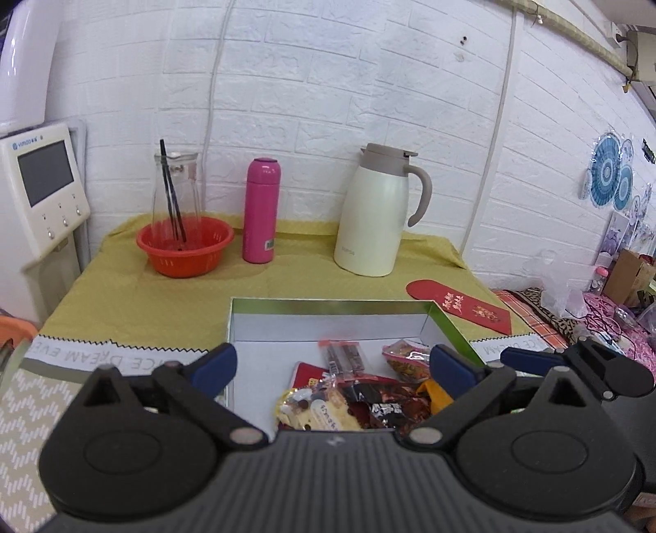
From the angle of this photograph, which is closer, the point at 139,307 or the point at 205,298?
the point at 139,307

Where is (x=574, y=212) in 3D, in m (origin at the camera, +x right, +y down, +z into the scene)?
(0.863, -0.220, 0.854)

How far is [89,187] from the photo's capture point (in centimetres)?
48.5

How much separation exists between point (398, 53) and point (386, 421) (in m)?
0.67

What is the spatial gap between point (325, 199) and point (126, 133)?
1.518 ft

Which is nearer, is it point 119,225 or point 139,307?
point 139,307

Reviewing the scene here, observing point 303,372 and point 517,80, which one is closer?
point 303,372

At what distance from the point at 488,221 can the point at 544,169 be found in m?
0.27

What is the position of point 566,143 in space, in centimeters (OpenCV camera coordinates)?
(73.7, -41.5, 71.1)

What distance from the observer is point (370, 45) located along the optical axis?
50.0cm

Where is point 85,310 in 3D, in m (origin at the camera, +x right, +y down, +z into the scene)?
(-0.384, 0.057, 0.343)

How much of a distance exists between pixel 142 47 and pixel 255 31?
236mm

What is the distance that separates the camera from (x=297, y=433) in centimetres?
6.0

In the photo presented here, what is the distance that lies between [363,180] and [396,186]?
6.3 cm

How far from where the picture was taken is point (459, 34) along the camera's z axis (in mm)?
510

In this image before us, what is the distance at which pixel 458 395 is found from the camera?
4.21 inches

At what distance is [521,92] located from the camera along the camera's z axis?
60.5 centimetres

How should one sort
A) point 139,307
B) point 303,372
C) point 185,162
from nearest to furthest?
1. point 303,372
2. point 139,307
3. point 185,162

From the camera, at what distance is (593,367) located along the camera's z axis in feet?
0.49

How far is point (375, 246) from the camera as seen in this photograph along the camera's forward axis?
0.59m

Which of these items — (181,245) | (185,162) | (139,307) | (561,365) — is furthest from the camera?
(181,245)

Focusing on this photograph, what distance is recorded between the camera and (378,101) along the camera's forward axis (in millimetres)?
567

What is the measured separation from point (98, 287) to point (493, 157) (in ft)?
3.00
